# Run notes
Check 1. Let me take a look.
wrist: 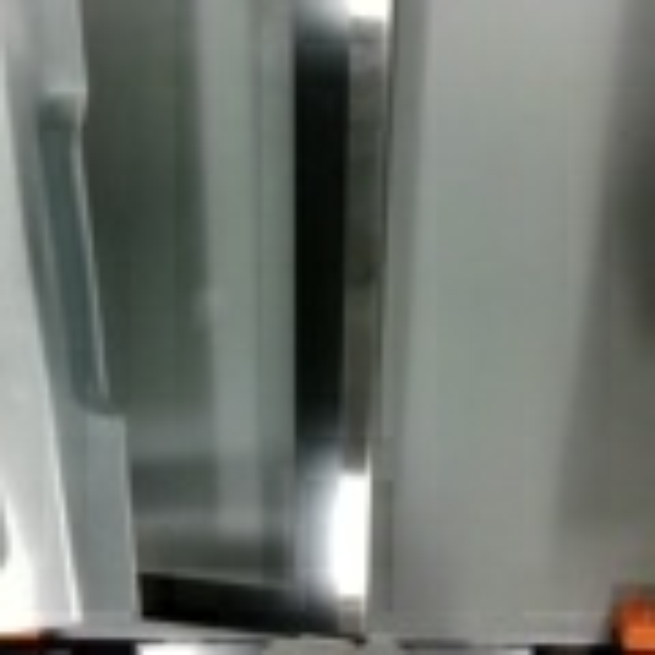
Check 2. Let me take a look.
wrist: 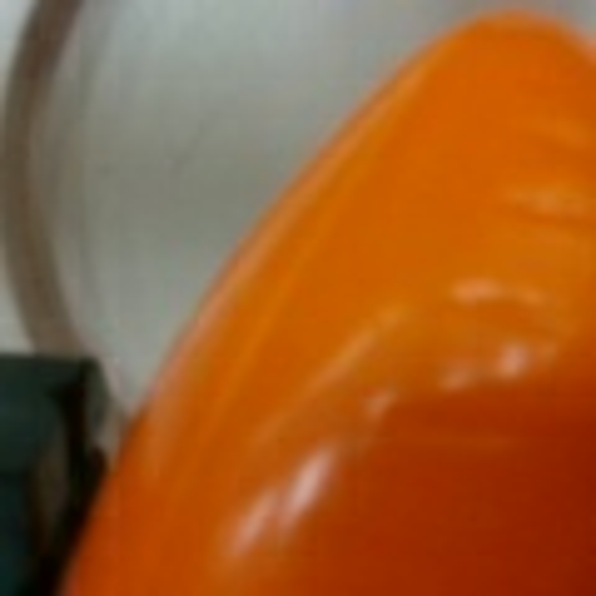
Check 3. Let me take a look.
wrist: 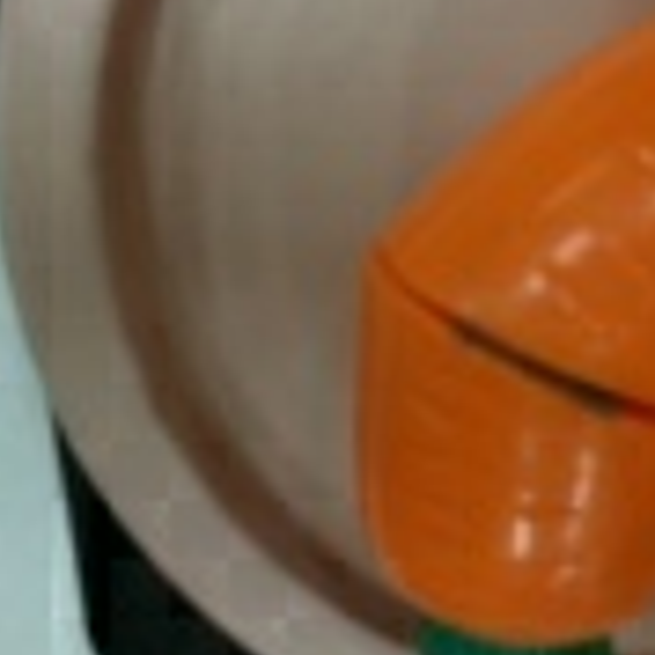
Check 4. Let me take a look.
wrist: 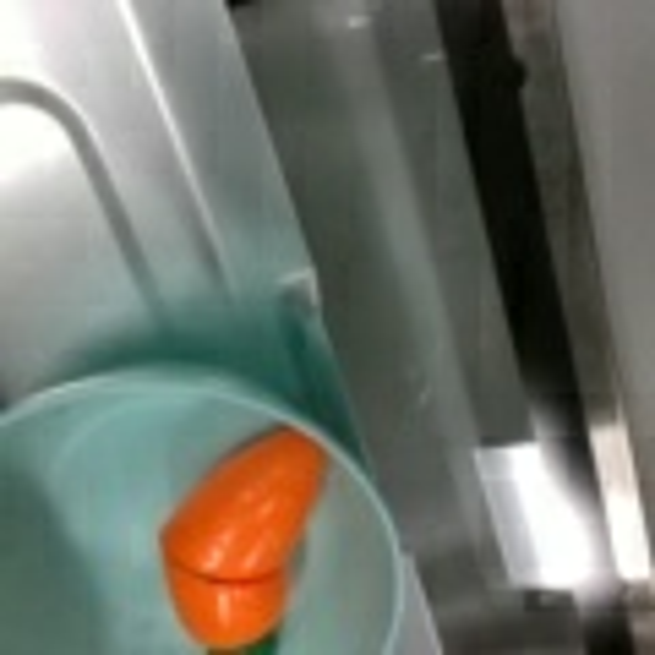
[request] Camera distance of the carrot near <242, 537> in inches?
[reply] That's 9.2 inches.
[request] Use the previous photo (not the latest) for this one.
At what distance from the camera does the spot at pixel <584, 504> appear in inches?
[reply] The depth is 3.5 inches.
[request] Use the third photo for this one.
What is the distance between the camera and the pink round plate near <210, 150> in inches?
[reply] 4.7 inches, roughly.
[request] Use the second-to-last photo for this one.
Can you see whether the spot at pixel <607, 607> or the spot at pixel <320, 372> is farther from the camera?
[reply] The spot at pixel <320, 372> is deeper.
